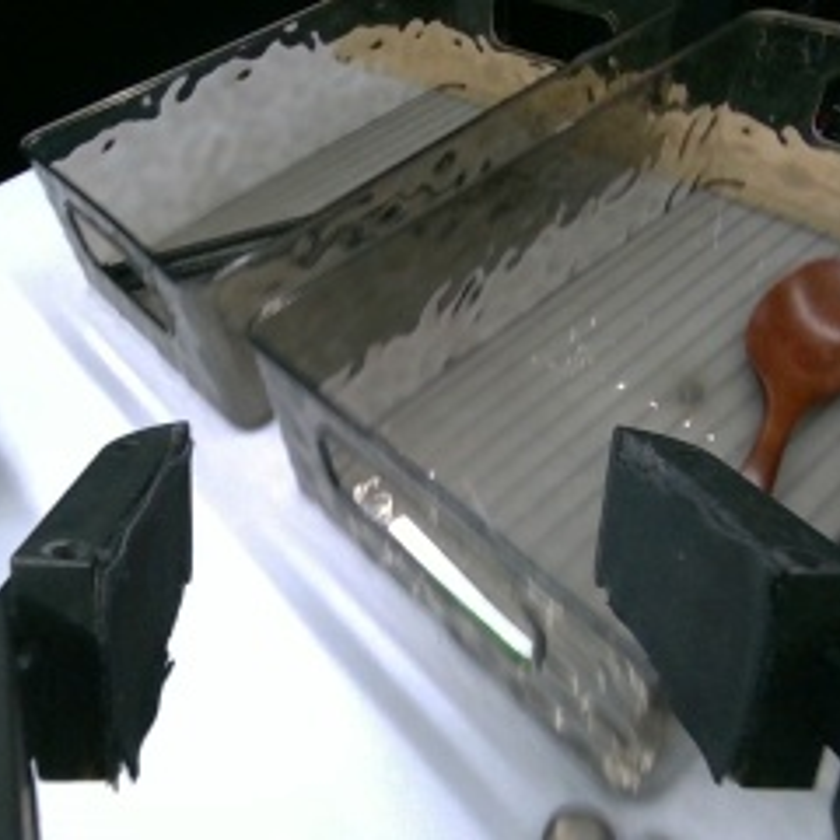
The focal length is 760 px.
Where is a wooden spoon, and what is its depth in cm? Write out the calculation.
Location: (813, 334)
Edge pixels: (748, 326), (835, 398)
Apparent span = √((835 - 748)² + (398 - 326)²) = 113 px
Real span ≈ 3.7 cm
Distance = focal length × real span / apparent span = 760 × 3.7 / 113 = 24.9 cm
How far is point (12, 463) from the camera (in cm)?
31.7
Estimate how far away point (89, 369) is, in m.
0.348
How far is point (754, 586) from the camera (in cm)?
7.0
